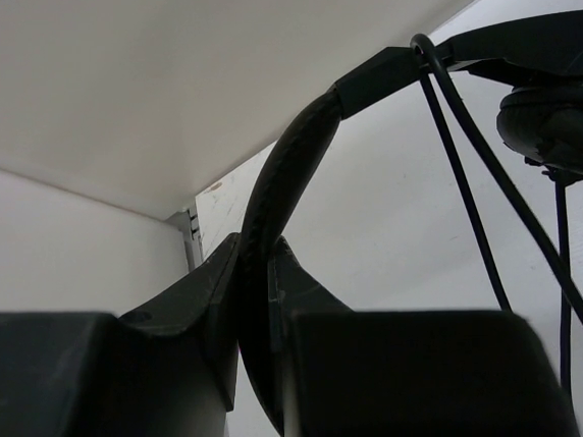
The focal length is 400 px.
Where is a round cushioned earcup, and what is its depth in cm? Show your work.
Position in the image: (551, 126)
Edge pixels: (549, 86), (549, 166)
Size in pixels = 166 − 86 = 80 px
Physical size ≈ 2.4 cm
Distance from the camera = focal length × physical size / size in pixels = 400 × 2.4 / 80 = 12.0 cm
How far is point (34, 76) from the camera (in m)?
0.48
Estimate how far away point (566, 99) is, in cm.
11.0
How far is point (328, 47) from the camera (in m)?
0.55
